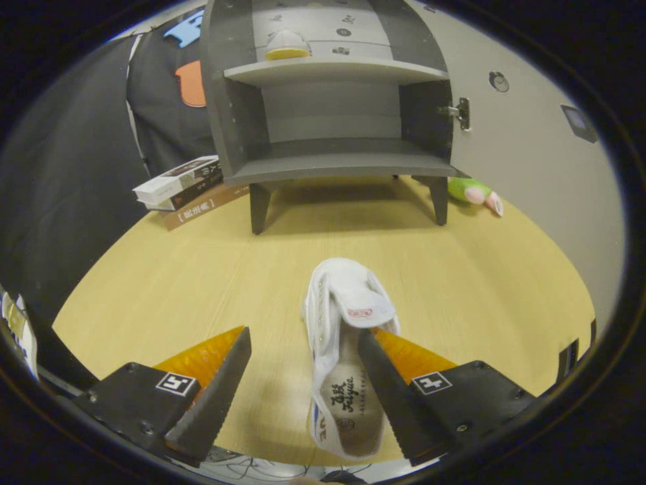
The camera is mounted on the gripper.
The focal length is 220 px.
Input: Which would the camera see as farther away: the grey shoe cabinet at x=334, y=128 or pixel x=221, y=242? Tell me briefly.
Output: The grey shoe cabinet at x=334, y=128 is further.
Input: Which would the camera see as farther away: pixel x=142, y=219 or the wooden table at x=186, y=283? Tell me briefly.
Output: Pixel x=142, y=219 is further.
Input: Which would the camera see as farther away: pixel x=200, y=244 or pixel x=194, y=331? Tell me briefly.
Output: Pixel x=200, y=244 is further.
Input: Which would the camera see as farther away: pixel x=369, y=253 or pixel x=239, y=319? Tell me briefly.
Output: Pixel x=369, y=253 is further.
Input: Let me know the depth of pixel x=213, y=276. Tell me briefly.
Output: Pixel x=213, y=276 sits about 28.5 centimetres away.
